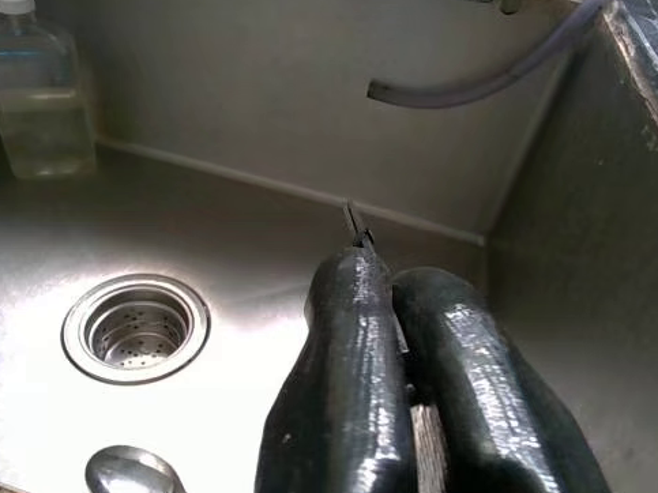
Q1. Quick check: how far is the metal spoon at (139, 482) from the spot at pixel (515, 40)?
A1. I'd say 39.1 cm.

Q2. Estimate the distance from the camera to the metal spoon at (139, 482).
A2. 30.6 cm from the camera.

Q3. Relative to the camera, is the spot at pixel (220, 3) nearer than the spot at pixel (251, 376)? Return a boolean.
A3. False

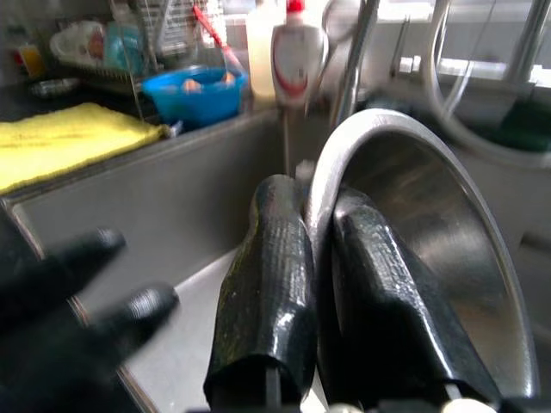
Q4. Quick check: how far is the spot at pixel (504, 31) from the spot at pixel (156, 31)?
A4. I'd say 48.0 cm.

Q5. Estimate the distance from the camera to the spot at pixel (468, 287).
A5. 16.8 cm from the camera.

Q6. Relative to the camera, is the spot at pixel (504, 31) nearer than the spot at pixel (477, 196)? Return a boolean.
A6. False

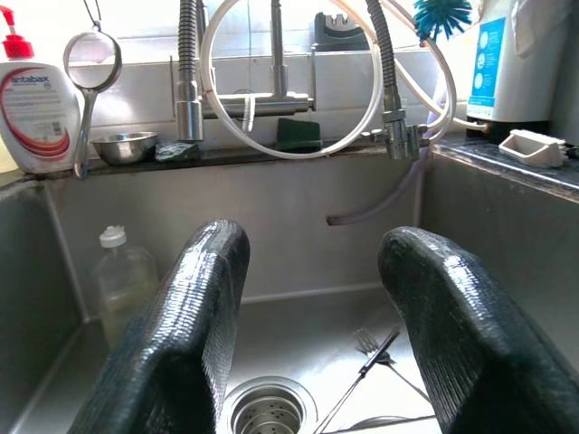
Q7. Quick check: how far is the spot at pixel (346, 276) from the drain at (267, 408)?
A7. I'd say 23.3 cm.

Q8. Estimate the distance from the camera to the drain at (267, 408).
A8. 39.2 cm from the camera.

Q9. Relative to the camera, is the spot at pixel (181, 114) nearer than the spot at pixel (261, 361)? Return a boolean.
A9. True

